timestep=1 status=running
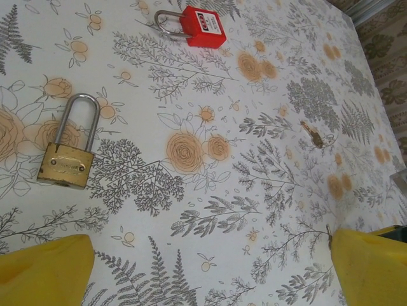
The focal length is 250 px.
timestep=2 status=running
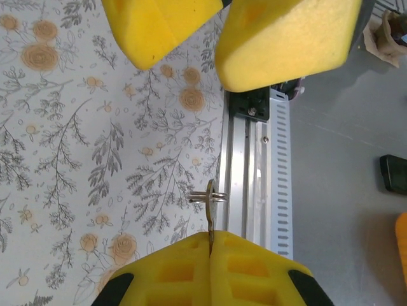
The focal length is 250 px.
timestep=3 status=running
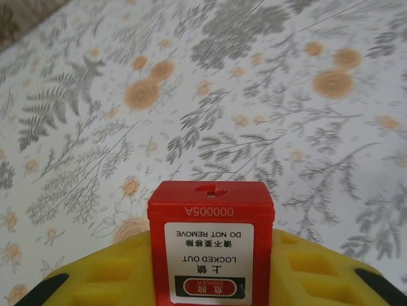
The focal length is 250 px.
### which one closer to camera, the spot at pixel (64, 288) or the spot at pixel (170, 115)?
the spot at pixel (64, 288)

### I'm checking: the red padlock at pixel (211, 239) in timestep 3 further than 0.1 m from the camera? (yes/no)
no

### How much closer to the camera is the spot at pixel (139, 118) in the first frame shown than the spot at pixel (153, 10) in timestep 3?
0.158 m

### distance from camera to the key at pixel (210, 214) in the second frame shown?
roughly 0.087 m

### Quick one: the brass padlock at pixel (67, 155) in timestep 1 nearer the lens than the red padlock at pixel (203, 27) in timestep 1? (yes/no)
yes

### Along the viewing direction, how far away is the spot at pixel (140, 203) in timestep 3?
roughly 0.245 m

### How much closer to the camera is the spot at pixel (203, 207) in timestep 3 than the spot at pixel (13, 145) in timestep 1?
0.091 m

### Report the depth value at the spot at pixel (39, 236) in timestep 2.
roughly 0.260 m

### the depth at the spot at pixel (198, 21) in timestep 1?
roughly 0.275 m

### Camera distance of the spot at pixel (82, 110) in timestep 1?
roughly 0.194 m

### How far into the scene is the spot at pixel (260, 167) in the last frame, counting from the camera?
roughly 0.240 m

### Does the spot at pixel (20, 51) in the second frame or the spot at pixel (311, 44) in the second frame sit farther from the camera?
the spot at pixel (20, 51) in the second frame

